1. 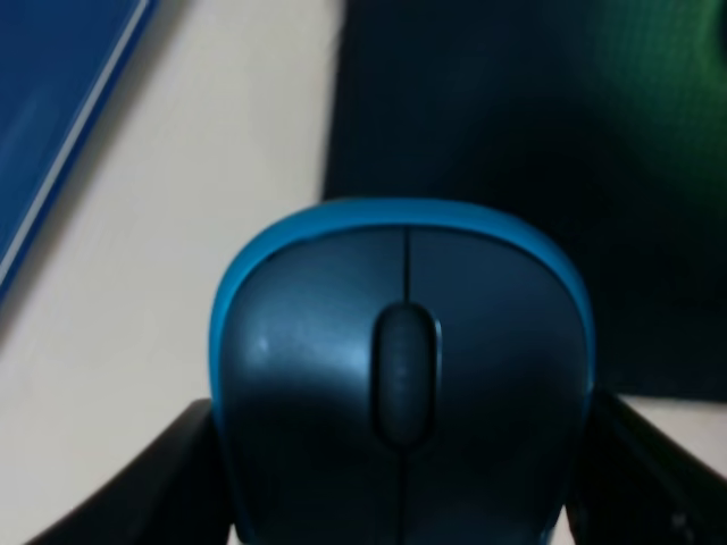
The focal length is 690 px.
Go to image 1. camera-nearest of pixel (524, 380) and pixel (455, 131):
pixel (524, 380)
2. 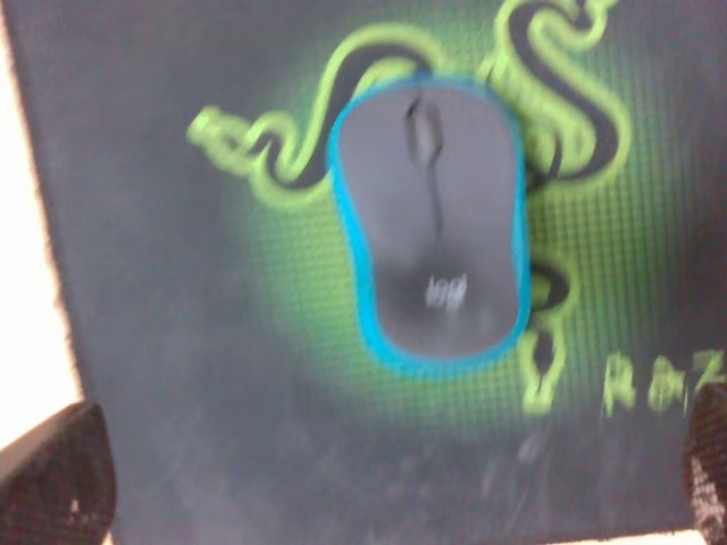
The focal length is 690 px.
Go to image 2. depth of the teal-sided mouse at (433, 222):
21.4 centimeters
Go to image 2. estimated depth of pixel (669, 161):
23.8 centimeters
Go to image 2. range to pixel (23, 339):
24.9 centimeters
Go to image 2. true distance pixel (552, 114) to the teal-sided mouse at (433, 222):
6.1 centimeters
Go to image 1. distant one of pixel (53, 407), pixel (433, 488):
pixel (53, 407)
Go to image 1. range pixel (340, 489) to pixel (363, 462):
0.5 centimeters
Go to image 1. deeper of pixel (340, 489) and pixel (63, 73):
pixel (63, 73)
